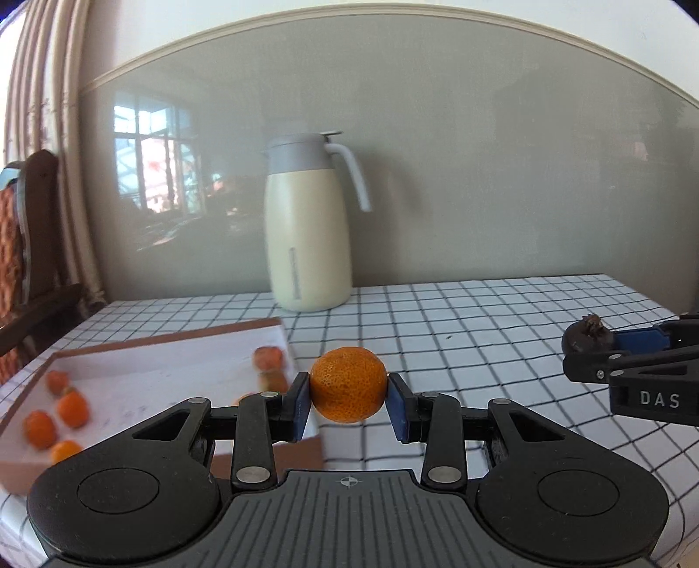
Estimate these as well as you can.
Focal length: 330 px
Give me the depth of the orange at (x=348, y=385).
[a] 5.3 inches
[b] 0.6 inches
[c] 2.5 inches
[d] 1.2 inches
[a]
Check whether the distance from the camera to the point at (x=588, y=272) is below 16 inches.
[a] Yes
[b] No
[b]
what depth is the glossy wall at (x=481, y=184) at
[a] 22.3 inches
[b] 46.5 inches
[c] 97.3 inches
[a]
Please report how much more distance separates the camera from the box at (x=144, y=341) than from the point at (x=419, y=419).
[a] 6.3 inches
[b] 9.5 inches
[b]
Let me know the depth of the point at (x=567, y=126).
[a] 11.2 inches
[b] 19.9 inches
[b]
